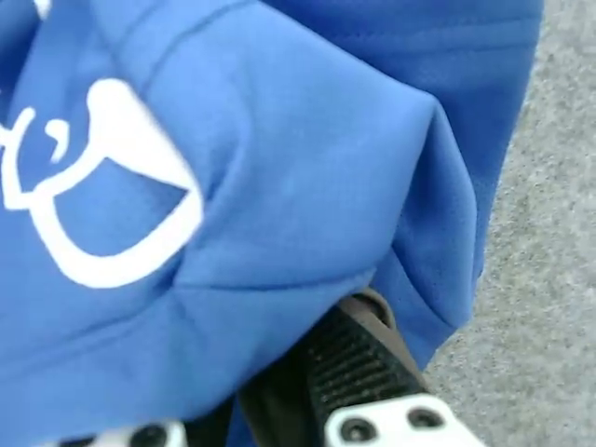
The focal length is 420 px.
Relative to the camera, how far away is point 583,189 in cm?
13.9

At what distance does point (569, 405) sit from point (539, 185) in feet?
0.283

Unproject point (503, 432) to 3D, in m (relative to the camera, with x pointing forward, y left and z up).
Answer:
(0.159, -0.080, -0.080)

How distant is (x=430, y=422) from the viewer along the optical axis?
0.242 ft

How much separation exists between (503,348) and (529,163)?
6.6 cm

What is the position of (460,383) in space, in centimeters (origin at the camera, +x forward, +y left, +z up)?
(15.3, -6.2, -5.9)

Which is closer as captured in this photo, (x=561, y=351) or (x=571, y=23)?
(x=571, y=23)

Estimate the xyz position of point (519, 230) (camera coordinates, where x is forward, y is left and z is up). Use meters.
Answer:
(0.141, -0.076, -0.004)

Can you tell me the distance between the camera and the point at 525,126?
13.4cm

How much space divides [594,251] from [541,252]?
1.9 cm

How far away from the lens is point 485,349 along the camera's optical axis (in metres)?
0.151

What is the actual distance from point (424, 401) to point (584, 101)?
113 mm

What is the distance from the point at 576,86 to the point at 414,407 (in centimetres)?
11.5

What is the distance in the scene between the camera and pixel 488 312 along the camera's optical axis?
148mm

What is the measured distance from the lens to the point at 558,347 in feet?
0.498

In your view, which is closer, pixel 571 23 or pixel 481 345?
pixel 571 23

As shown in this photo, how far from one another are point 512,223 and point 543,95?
0.134 ft

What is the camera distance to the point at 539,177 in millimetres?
137

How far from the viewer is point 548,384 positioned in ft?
0.509

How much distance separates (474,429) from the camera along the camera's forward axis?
0.157 metres
